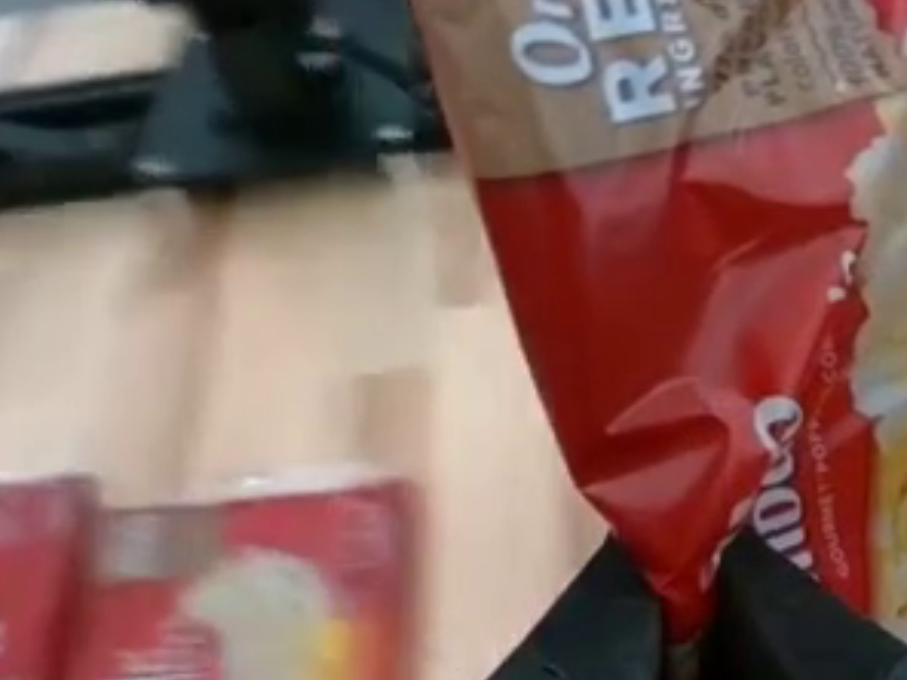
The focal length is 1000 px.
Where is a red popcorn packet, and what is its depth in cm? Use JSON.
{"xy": [240, 641], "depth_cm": 31.1}
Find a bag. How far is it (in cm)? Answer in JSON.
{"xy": [792, 38], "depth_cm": 9.1}
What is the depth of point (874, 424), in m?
0.107
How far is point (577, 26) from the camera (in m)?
0.082
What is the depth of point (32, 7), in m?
0.586
